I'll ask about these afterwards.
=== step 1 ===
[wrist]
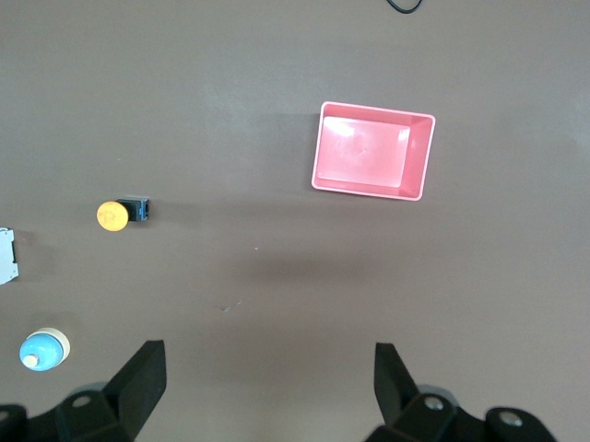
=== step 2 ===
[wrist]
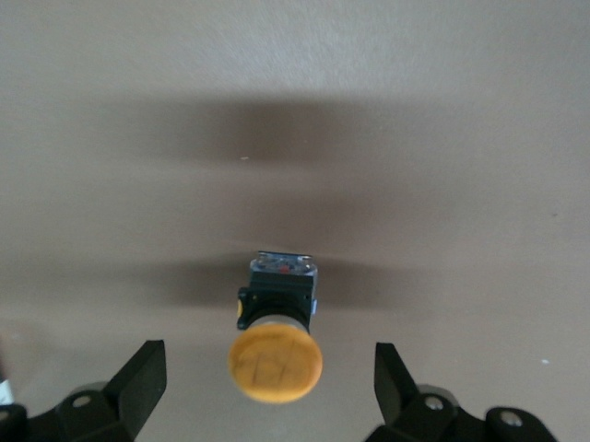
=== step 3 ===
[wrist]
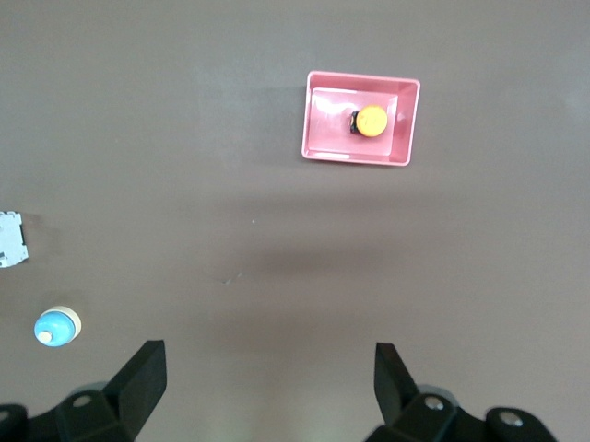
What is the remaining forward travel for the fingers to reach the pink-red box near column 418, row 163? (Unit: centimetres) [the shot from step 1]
roughly 32.7cm
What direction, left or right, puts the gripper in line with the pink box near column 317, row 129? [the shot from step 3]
right
